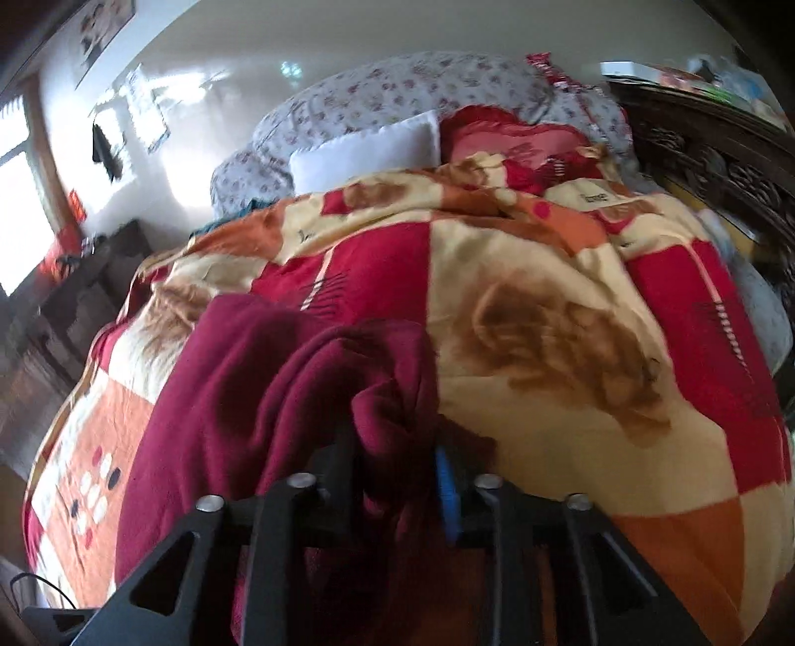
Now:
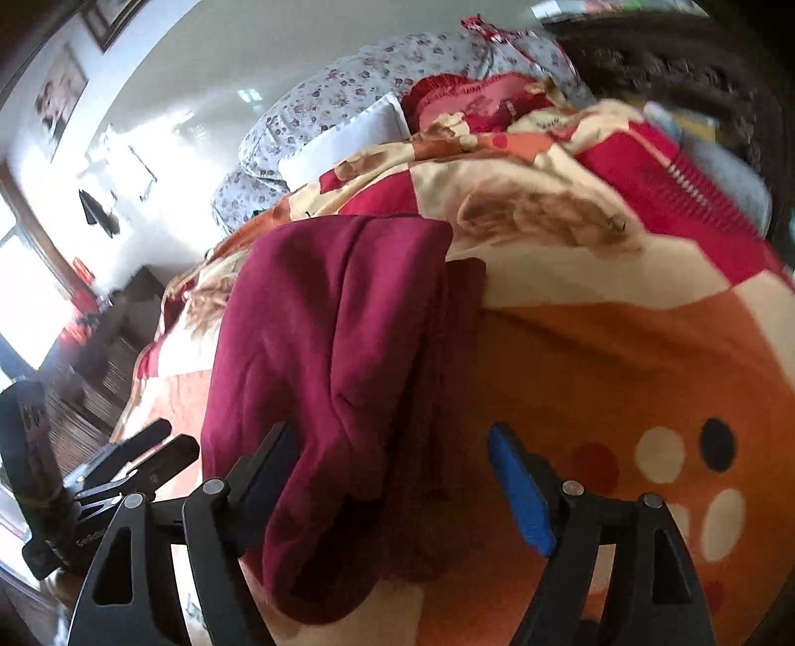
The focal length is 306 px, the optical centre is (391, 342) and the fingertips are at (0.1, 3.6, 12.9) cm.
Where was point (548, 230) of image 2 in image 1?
[577, 372]
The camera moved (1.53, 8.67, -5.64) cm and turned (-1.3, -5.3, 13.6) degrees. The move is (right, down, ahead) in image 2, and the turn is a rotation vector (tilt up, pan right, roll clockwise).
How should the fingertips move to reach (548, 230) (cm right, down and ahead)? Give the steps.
In image 1: (577, 372)
Lens distortion: too large to triangulate
Estimated depth: about 24.7 cm
Right of the camera: about 14.8 cm
Down from the camera: about -10.6 cm
From the fingertips = (right, down, depth) - fingertips = (14.8, -10.6, 24.7) - (0.1, 3.6, 12.9) = (14.7, -14.2, 11.8) cm
Would the fingertips close on that exact spot? no
